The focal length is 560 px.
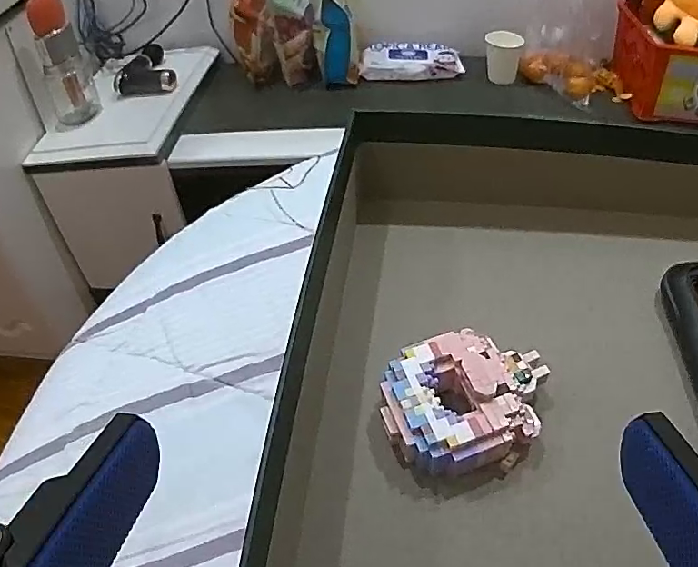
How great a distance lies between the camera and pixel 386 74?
0.999m

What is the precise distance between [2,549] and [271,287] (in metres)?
0.207

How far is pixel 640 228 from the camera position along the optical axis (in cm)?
27.0

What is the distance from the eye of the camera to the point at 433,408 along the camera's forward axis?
191mm

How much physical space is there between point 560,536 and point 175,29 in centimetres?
120.0

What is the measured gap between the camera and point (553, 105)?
36.53 inches

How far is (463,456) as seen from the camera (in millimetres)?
182

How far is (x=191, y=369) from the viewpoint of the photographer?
24.0 centimetres

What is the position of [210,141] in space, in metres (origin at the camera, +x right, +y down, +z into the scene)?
(-0.241, -0.242, 0.923)

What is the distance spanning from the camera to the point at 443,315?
0.808ft

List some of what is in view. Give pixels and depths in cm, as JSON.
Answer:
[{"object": "striped cloth", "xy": [180, 332], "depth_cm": 25.4}, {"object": "dark-rimmed tray", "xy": [307, 315], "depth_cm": 19.3}]

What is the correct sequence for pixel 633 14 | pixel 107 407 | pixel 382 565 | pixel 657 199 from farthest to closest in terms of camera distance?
pixel 633 14
pixel 657 199
pixel 107 407
pixel 382 565

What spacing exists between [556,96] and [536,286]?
2.739 ft

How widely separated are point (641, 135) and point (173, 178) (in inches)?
32.01

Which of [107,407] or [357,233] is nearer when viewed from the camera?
[107,407]

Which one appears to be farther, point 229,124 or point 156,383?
point 229,124

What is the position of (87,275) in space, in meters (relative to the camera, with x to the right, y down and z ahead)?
(-0.570, -0.012, 1.129)

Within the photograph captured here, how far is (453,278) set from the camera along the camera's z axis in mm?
261
